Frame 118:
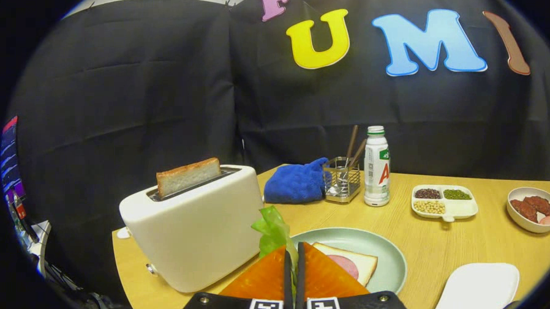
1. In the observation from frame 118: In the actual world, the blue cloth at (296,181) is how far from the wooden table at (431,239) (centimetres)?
about 35.9cm
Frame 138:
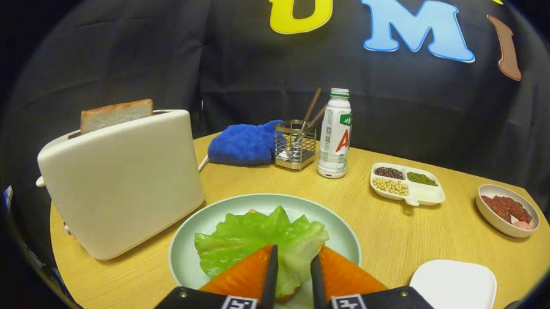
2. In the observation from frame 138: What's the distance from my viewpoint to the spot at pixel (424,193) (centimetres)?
about 28.9cm
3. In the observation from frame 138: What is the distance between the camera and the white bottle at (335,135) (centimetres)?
about 36.8cm
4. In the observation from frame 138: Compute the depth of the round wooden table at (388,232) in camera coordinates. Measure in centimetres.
about 22.1cm
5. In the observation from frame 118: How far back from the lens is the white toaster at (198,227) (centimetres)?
about 22.6cm
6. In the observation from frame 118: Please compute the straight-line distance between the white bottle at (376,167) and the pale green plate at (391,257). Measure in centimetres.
about 22.8cm
